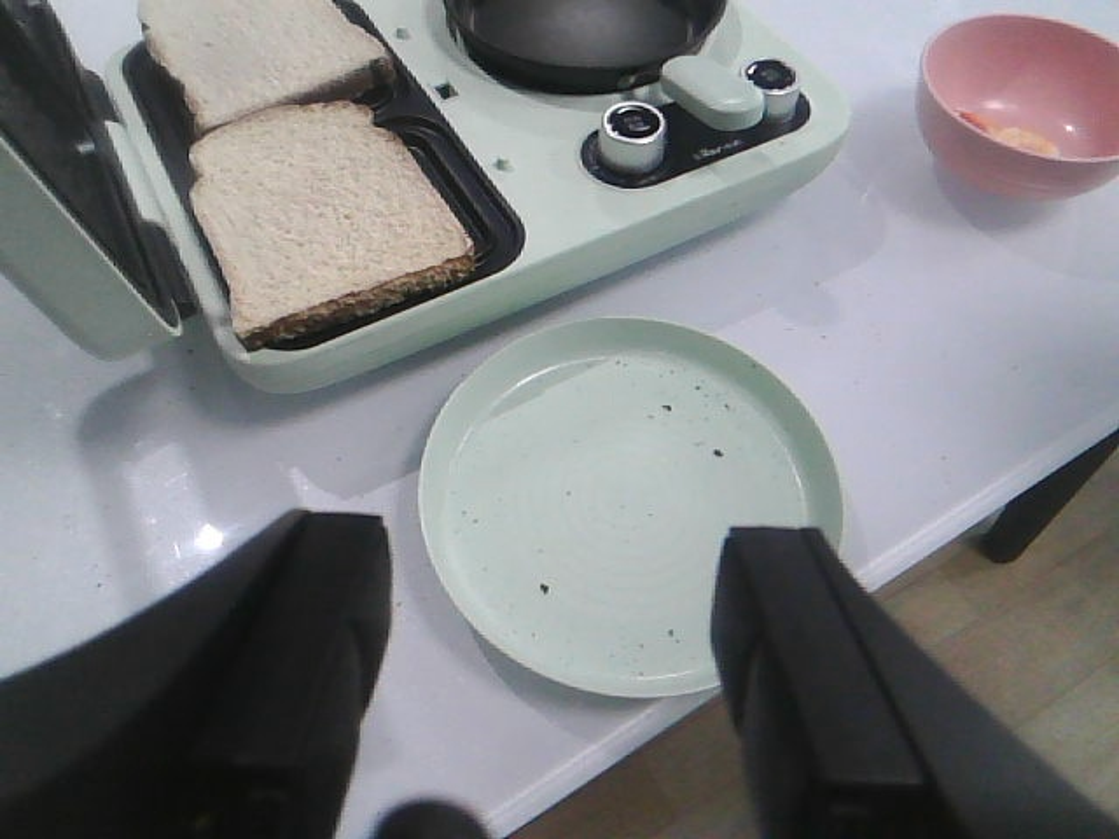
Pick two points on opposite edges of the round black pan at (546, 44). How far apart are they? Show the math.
Physical size: about 13.0 cm
Edge pixels: (464, 47), (700, 47)
Size in pixels = 700 - 464 = 236 px
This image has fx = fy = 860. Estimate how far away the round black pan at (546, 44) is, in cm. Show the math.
Distance from the camera = focal length * physical size / size in pixels = 860 * 13.0 / 236 = 47.4 cm
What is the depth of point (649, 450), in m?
0.405
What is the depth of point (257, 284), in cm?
37.1
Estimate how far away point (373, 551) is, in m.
0.106
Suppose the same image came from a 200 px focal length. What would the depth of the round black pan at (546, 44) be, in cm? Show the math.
Distance from the camera = focal length * physical size / size in pixels = 200 * 13.0 / 236 = 11.0 cm
